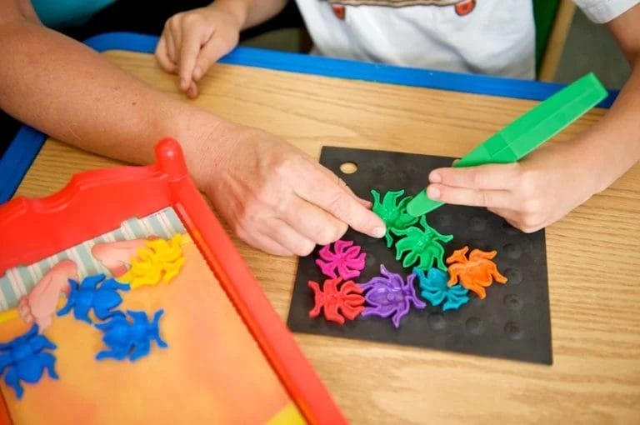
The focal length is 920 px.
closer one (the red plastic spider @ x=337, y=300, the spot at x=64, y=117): The red plastic spider @ x=337, y=300.
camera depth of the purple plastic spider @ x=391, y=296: 61.5 cm.
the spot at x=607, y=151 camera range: 65.6 cm.
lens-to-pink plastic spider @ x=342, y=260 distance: 63.4 cm.
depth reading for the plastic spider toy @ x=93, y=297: 58.1 cm.
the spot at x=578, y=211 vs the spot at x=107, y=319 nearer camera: The spot at x=107, y=319.
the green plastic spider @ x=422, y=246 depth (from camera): 63.6 cm.
